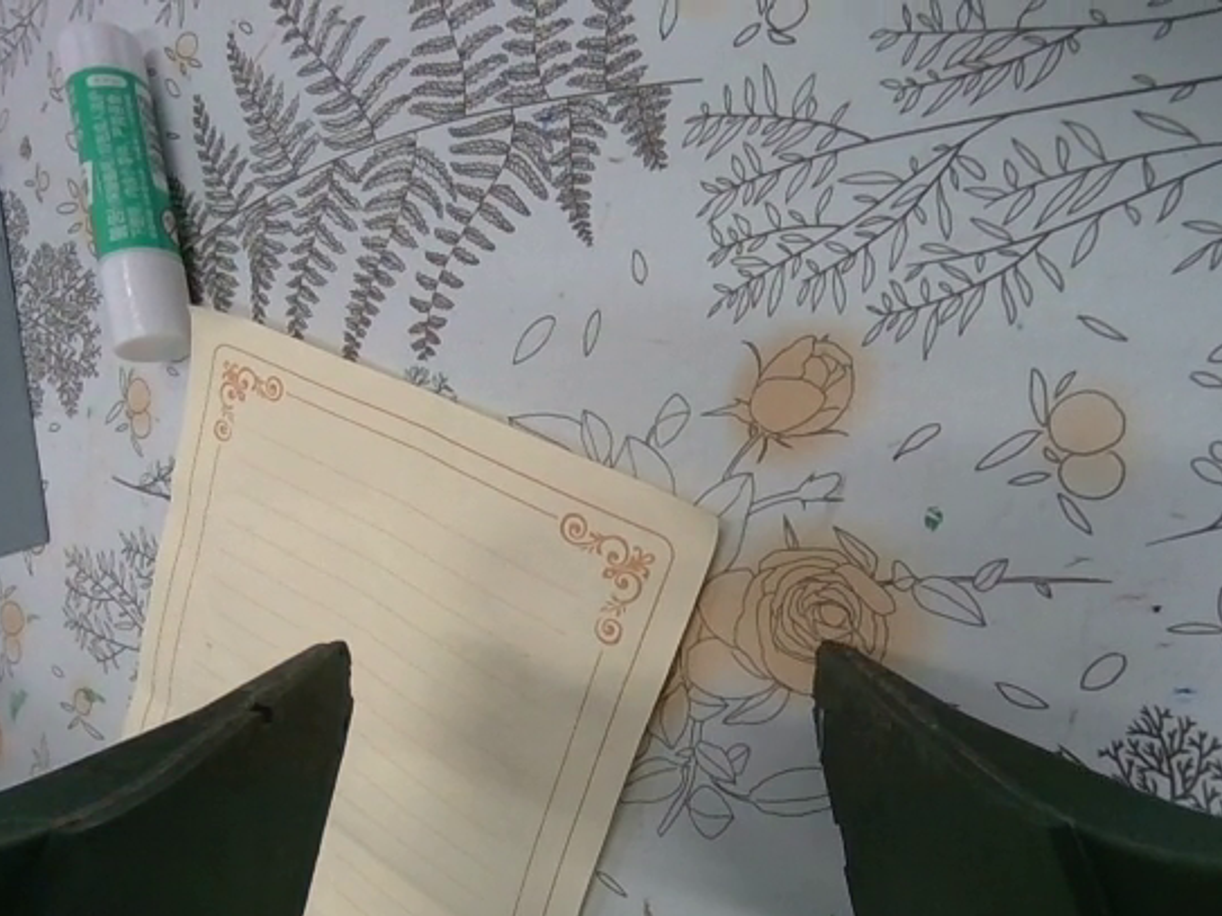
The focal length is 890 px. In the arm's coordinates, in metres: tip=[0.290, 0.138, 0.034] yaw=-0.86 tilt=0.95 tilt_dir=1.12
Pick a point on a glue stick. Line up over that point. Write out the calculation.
Glue stick: at (104, 73)
Going straight down, the gripper lands at: (641, 646)
Error right in the image ≈ -0.138 m
Error up in the image ≈ 0.135 m
Image right, in the arm's axes = (cos(yaw), sin(yaw)) = (cos(-0.86), sin(-0.86)) = (0.652, -0.758)
Image up, in the arm's axes = (-sin(yaw), cos(yaw)) = (0.758, 0.652)
Move = error right · image right + error up · image up = -0.138 · (0.652, -0.758) + 0.135 · (0.758, 0.652) = (0.012, 0.193) m
Goal = tip + move = (0.290, 0.138) + (0.012, 0.193) = (0.302, 0.331) m
Distance to move = √(0.012² + 0.193²) = 0.193 m
Already lined up (within 0.02 m)? 0.193 ≥ 0.02, so no
